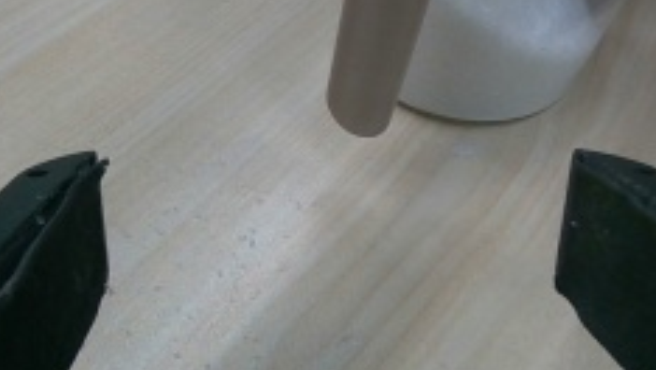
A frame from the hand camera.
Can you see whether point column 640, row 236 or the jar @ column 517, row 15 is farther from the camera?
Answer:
The jar @ column 517, row 15
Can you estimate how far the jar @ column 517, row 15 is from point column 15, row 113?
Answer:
14.1 cm
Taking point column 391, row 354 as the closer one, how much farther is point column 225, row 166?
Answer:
2.4 cm
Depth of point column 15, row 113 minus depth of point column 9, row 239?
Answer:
10.1 cm
